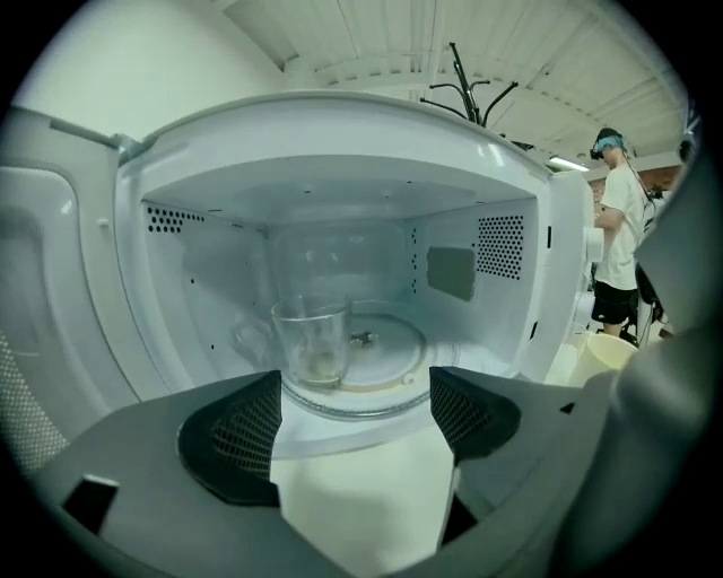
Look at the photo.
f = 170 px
How far from the camera would you say point column 319, row 244 is?
A) 31.9 cm B) 12.6 cm C) 20.0 cm
A
Estimate, in the real 3D scene, the distance from point column 440, row 297 to the cup at column 312, row 343.
A) 6.7 cm B) 22.2 cm C) 14.9 cm D) 10.0 cm
B
So how far away from us is the cup at column 312, row 343 in this picture?
A) 51.4 cm B) 25.9 cm C) 13.1 cm D) 6.6 cm
C
From where this photo was taken, how far away is point column 390, row 418?
A) 23.8 cm B) 48.5 cm C) 99.2 cm D) 11.6 cm
D
Point column 421, row 421 and point column 494, row 168: which of them is farther from the lens?
A) point column 494, row 168 B) point column 421, row 421
B
depth of point column 440, row 395
A) 5.0 cm B) 7.4 cm
B
